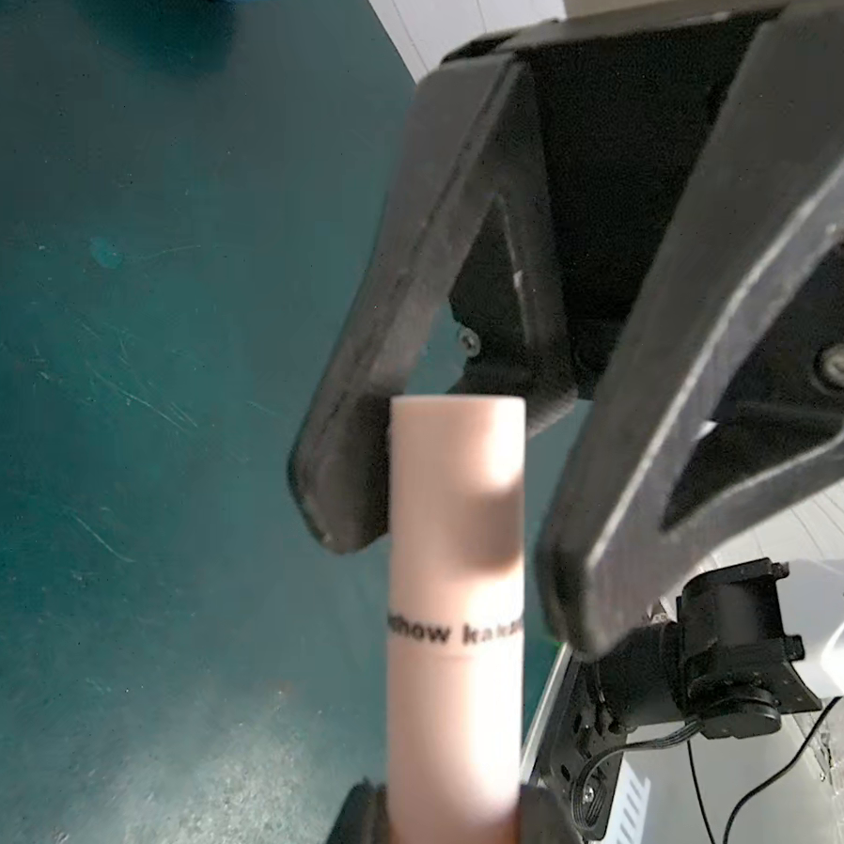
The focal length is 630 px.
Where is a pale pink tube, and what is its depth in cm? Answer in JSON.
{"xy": [456, 439], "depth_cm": 8.0}
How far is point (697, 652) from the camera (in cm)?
41.0
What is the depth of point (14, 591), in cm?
21.7
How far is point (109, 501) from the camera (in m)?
0.249
